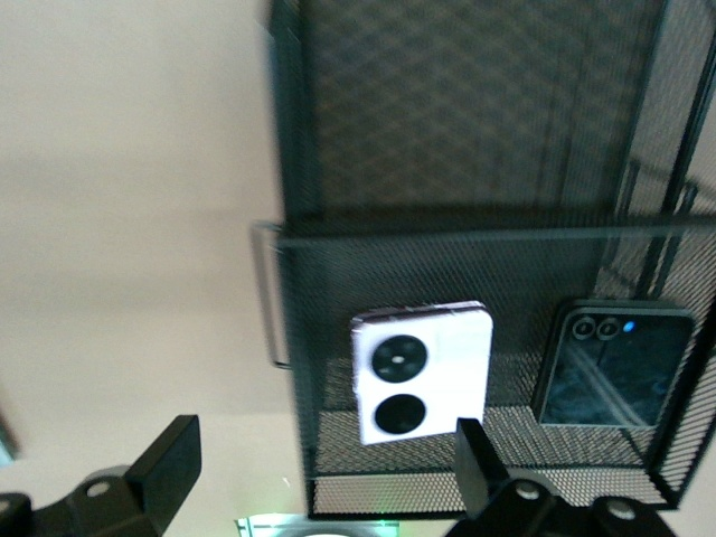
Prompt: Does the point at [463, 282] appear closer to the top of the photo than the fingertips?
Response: yes

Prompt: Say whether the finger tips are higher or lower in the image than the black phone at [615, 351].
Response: lower

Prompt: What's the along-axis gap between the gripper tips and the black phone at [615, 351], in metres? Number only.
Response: 0.078

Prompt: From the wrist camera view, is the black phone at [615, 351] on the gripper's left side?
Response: no

